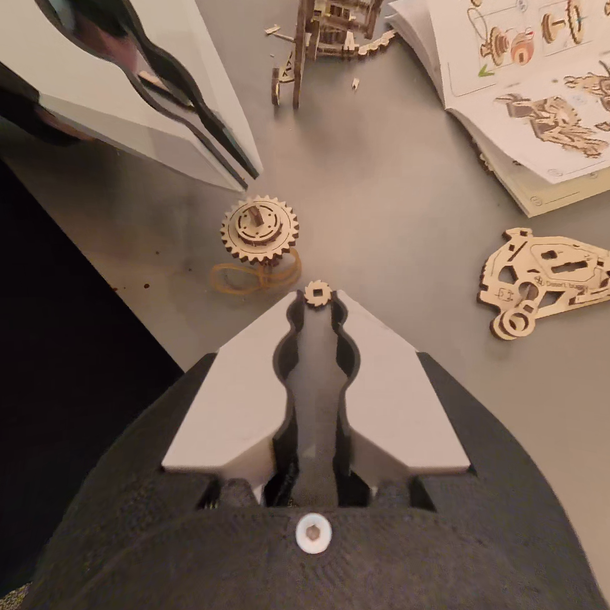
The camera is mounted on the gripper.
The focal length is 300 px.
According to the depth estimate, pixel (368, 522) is 1.9 inches from the camera.
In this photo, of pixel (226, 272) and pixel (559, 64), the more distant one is pixel (559, 64).
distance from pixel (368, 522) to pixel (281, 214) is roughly 4.7 inches
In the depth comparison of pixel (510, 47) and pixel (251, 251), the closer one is pixel (251, 251).
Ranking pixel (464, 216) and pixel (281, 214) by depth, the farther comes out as pixel (464, 216).
